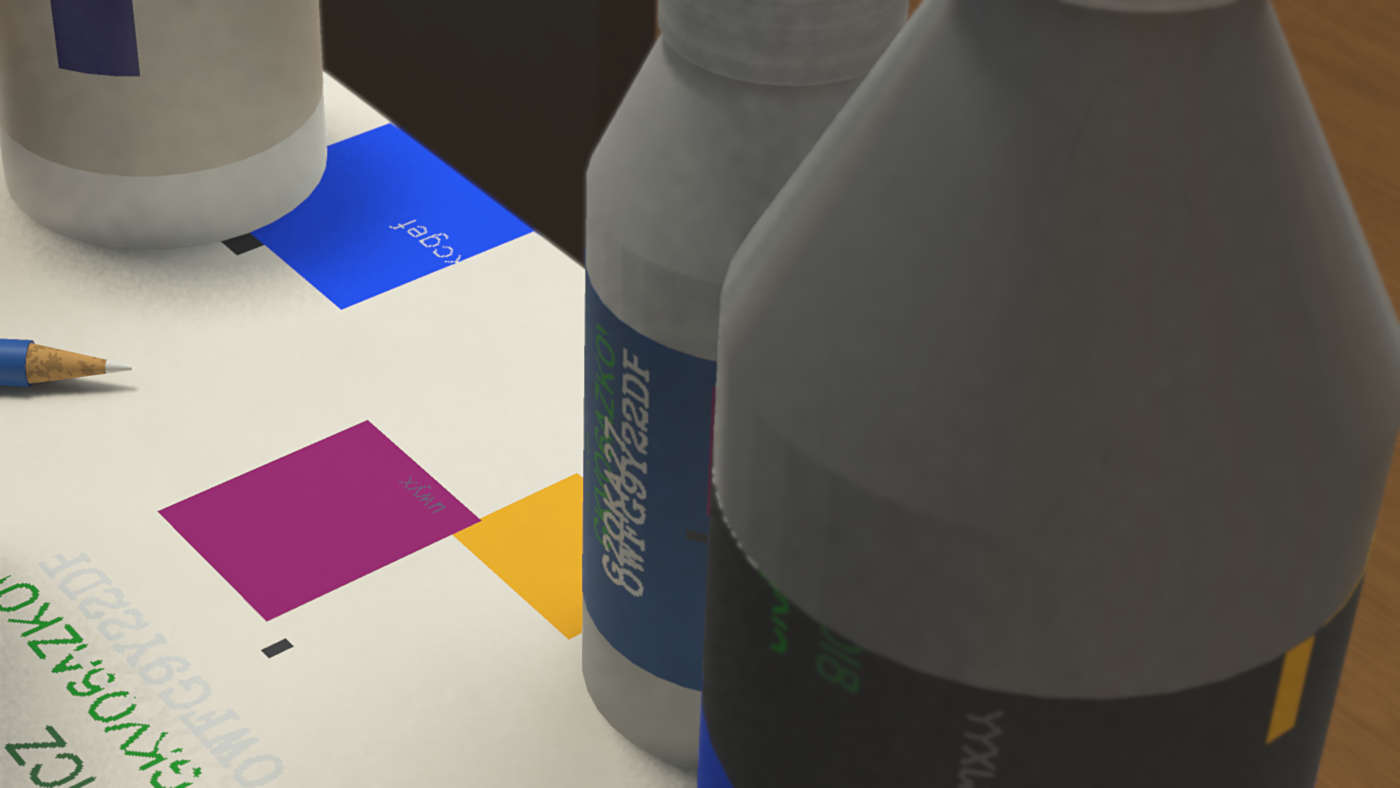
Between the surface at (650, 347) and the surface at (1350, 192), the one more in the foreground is the surface at (650, 347).
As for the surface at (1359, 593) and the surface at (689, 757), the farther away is the surface at (689, 757).
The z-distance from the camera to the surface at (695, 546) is 0.348 m.
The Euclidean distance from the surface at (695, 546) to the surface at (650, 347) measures 0.030 m.
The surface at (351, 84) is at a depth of 1.576 m.
